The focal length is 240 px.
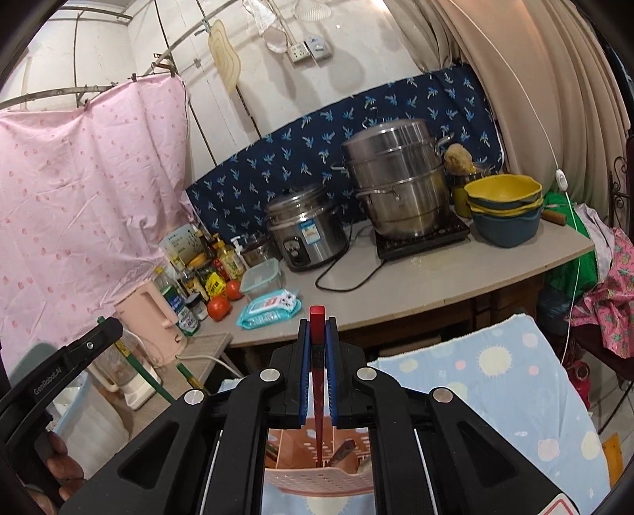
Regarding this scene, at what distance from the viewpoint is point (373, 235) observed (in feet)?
3.073

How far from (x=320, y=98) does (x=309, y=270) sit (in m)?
0.764

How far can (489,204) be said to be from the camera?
47.5 centimetres

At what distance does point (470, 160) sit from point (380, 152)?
34.3cm

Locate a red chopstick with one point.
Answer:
[318,376]

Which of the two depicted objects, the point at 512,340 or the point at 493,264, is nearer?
the point at 512,340

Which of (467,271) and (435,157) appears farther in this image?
(435,157)

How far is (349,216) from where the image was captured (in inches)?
42.89

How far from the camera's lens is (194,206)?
1.153 metres

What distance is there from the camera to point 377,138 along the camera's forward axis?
0.556 meters

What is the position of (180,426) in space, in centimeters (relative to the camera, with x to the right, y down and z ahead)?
(-3.8, 4.5, 5.0)

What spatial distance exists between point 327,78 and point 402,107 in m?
0.369

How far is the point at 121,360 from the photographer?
48.6 cm

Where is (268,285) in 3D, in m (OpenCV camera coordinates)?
(-0.160, 0.060, 0.772)

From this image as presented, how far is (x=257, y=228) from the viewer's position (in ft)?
3.897

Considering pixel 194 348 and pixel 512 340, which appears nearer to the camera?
pixel 512 340

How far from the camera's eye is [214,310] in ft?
2.587

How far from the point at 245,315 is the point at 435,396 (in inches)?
26.60
